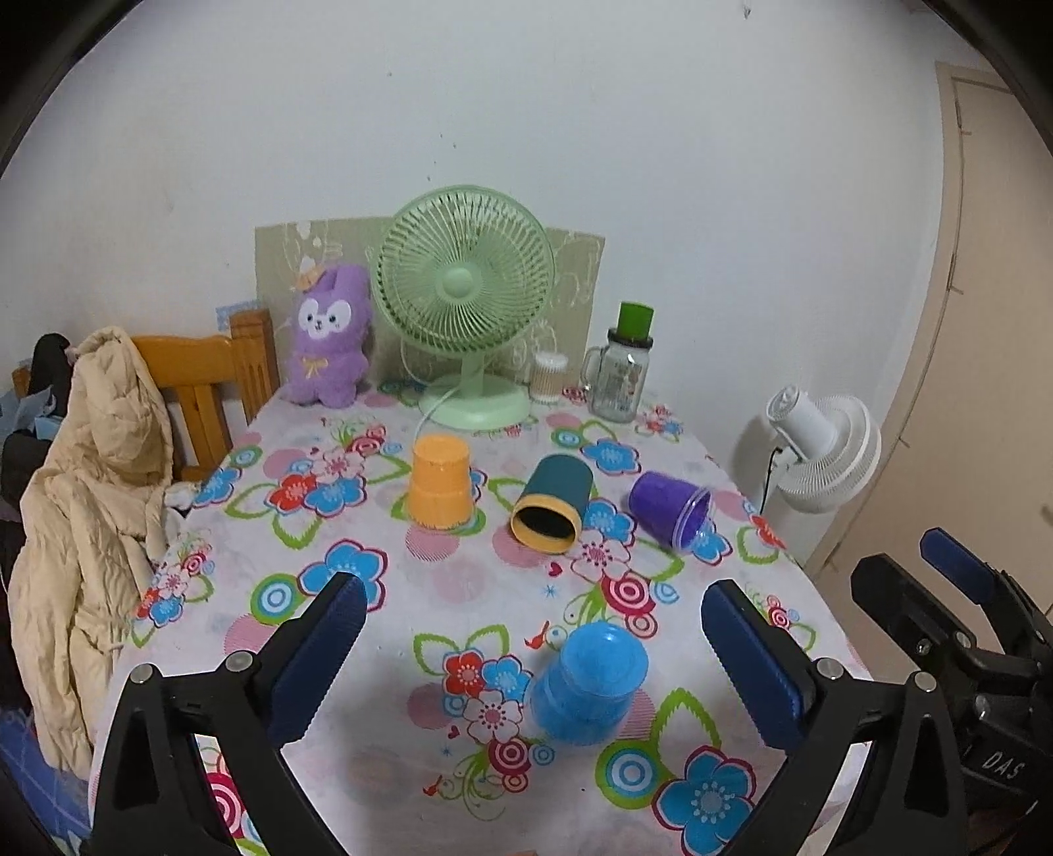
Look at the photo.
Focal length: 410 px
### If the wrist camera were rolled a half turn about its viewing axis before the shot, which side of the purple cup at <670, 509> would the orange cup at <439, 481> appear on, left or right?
right

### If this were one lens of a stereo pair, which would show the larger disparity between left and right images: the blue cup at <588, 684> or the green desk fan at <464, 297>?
the blue cup

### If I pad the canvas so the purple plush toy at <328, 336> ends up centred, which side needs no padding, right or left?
right

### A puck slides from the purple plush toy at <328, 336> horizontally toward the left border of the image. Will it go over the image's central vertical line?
no

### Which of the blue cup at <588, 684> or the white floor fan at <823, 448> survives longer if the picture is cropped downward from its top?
the blue cup

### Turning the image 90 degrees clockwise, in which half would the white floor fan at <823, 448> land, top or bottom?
bottom

